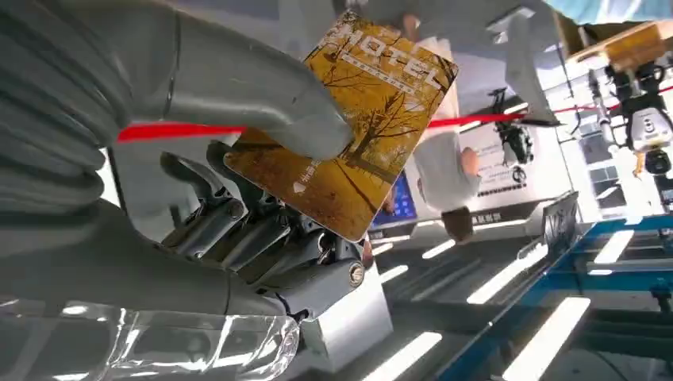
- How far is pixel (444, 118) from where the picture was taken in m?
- 2.26 meters.
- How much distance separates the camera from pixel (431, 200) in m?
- 2.31 meters.
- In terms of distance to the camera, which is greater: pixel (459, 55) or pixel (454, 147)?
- Pixel (459, 55).
